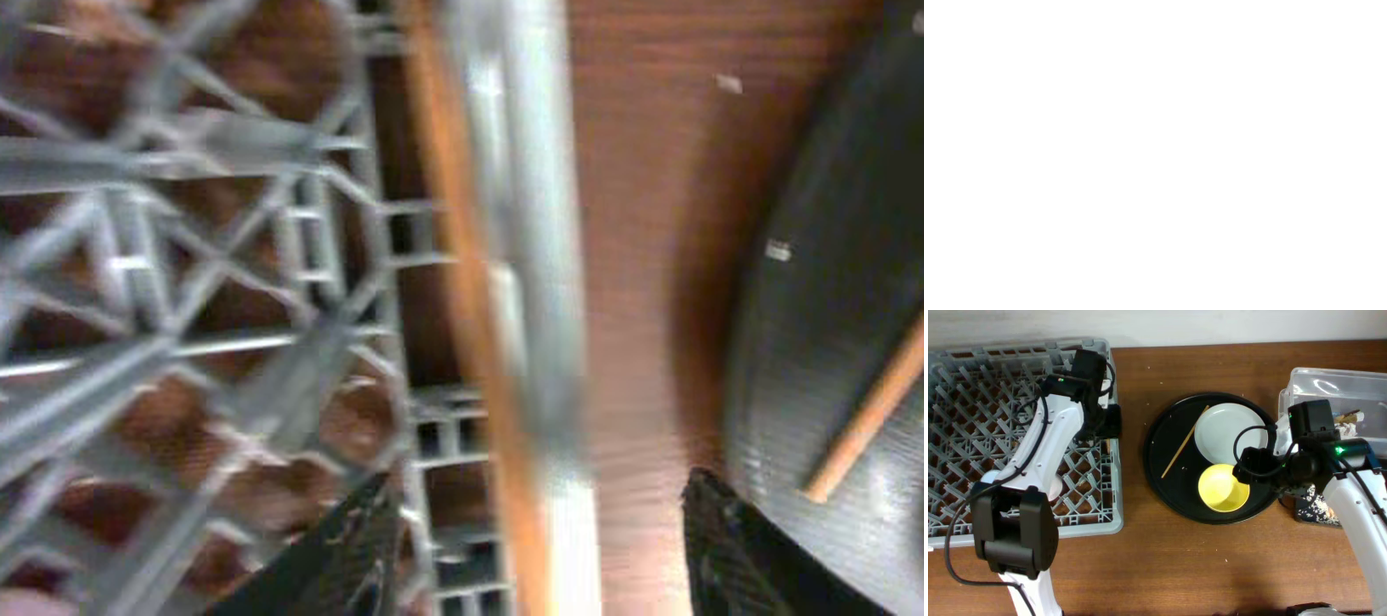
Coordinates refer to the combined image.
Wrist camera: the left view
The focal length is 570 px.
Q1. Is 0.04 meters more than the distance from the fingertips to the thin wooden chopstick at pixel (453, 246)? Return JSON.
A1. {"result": false}

